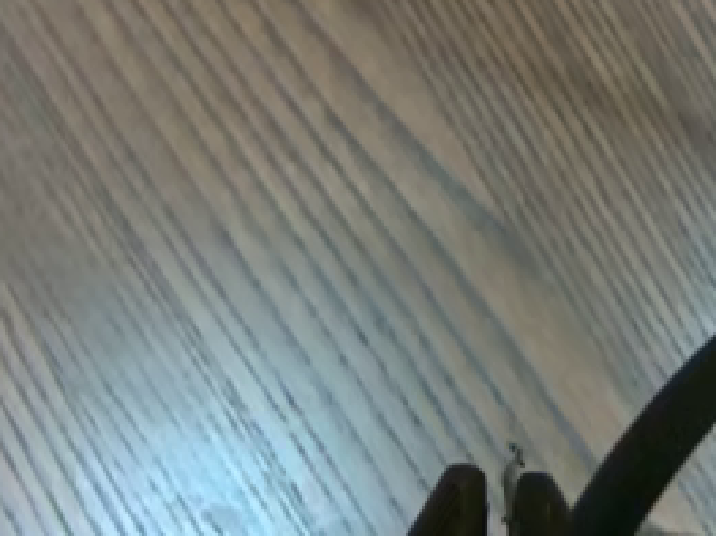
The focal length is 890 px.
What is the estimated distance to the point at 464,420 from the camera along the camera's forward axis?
0.217 metres

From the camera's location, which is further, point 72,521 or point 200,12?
point 72,521

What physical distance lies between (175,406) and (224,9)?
101 millimetres

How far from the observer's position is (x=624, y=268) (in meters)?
0.202

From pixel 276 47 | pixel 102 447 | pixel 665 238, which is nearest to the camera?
pixel 665 238

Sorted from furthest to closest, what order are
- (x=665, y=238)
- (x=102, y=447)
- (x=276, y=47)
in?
1. (x=102, y=447)
2. (x=276, y=47)
3. (x=665, y=238)

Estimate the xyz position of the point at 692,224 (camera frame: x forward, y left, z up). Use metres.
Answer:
(0.197, -0.078, 0.010)

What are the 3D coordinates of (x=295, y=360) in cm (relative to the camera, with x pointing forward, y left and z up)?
(22.7, 1.4, -2.3)

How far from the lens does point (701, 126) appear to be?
7.65 inches

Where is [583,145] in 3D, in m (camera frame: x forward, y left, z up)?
(0.202, -0.053, 0.029)

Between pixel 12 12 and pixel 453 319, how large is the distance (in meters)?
0.138

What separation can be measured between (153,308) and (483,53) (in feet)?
0.345

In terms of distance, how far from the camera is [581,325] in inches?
8.14

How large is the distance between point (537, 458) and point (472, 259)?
1.98 inches

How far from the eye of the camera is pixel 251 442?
0.764 ft

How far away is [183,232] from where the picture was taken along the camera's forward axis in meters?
0.232

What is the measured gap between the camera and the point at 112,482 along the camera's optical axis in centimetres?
24.5

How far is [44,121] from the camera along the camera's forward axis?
240 mm

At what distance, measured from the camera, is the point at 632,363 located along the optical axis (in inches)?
8.04

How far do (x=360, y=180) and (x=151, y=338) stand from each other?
0.223ft

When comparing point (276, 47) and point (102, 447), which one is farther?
point (102, 447)

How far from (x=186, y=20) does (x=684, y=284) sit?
13.8 centimetres

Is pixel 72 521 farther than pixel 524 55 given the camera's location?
Yes
